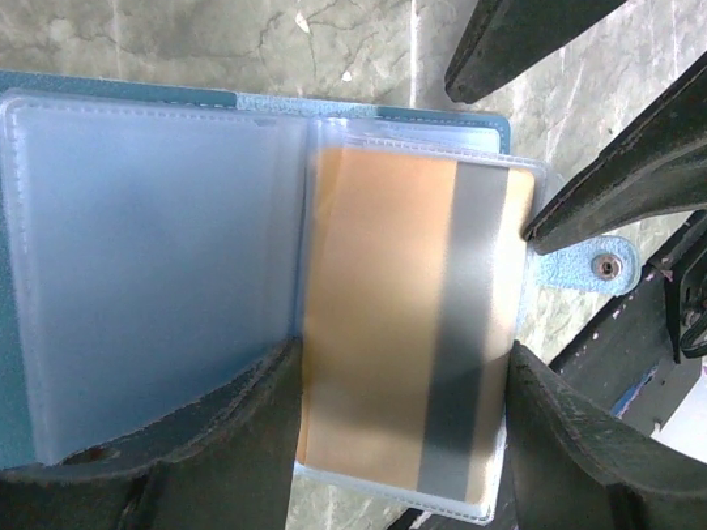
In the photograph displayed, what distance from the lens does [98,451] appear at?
3.24 inches

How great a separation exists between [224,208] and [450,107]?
0.085m

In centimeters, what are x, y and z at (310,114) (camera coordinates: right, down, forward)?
(-1.0, -3.7, 14.3)

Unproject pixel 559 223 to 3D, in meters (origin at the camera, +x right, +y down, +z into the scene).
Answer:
(0.047, -0.009, 0.123)

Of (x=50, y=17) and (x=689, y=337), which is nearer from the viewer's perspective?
(x=50, y=17)

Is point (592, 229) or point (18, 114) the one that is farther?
point (592, 229)

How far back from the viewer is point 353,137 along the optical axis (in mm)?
141

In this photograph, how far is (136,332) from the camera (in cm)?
12.0

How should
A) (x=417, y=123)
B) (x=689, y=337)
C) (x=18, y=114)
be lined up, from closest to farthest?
(x=18, y=114), (x=417, y=123), (x=689, y=337)

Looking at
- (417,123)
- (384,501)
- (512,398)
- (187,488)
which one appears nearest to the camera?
(187,488)

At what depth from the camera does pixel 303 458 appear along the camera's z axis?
0.147 m

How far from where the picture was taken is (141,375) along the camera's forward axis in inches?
4.81

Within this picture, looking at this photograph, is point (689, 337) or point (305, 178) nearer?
point (305, 178)

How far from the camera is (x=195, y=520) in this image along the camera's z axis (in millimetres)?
74

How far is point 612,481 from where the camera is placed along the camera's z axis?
0.058 metres

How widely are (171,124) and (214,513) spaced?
0.070 m

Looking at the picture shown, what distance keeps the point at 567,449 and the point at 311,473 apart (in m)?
0.090

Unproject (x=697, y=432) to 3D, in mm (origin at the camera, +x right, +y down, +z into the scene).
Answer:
(272, 133, 408)

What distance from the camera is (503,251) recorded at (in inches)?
5.18

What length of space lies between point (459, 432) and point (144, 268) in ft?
0.263

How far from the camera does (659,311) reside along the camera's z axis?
0.309 m

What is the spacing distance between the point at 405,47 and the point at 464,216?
58mm
